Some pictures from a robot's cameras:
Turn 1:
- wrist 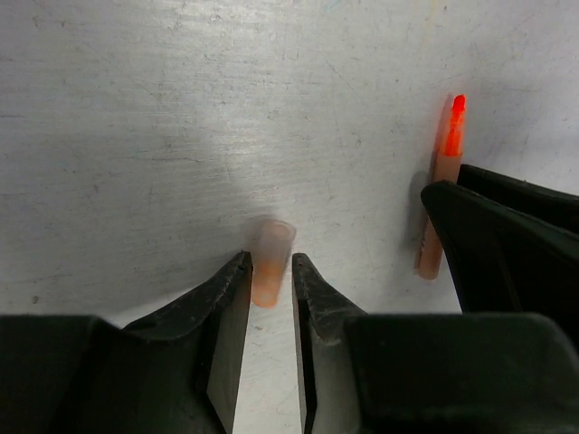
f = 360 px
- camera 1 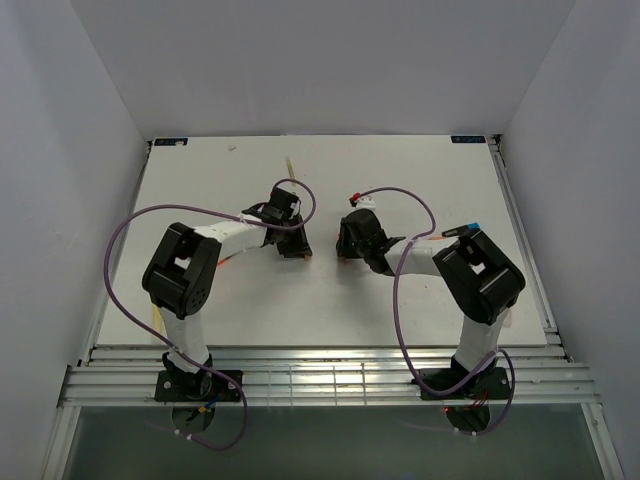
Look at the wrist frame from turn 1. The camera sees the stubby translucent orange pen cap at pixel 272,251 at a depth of 15 centimeters.
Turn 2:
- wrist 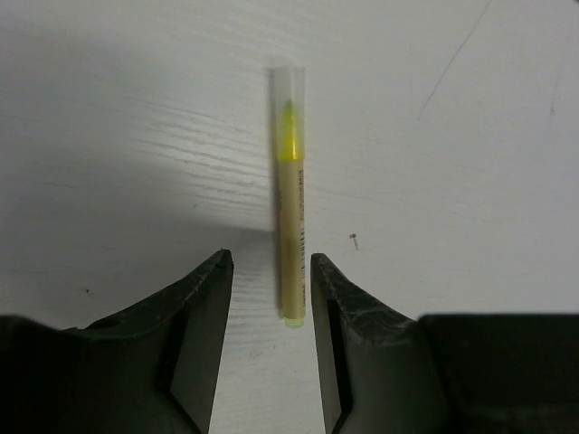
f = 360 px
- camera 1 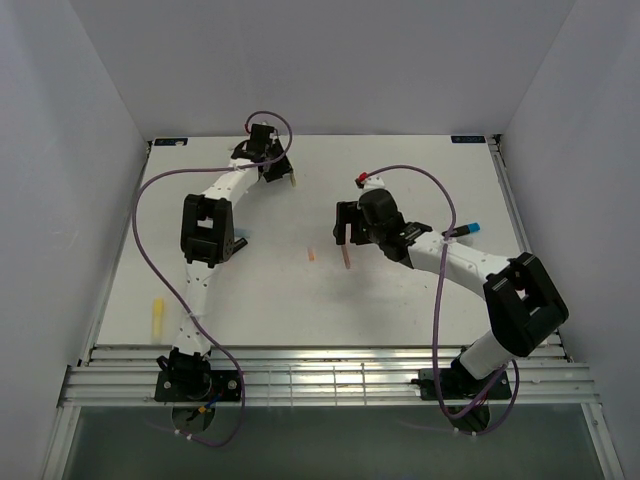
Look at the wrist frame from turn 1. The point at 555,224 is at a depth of 15 centimeters.
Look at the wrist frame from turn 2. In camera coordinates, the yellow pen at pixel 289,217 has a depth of 16 centimeters.
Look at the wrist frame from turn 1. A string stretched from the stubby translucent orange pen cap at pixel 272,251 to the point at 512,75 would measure 14 centimeters.
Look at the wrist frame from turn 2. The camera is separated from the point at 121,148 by 13 centimeters.
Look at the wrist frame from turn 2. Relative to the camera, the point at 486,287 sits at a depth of 24 centimeters.
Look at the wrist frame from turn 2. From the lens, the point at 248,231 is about 16 centimeters away.
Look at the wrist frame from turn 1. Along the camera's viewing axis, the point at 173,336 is 6 centimeters out.
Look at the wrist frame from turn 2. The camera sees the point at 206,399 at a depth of 10 centimeters.
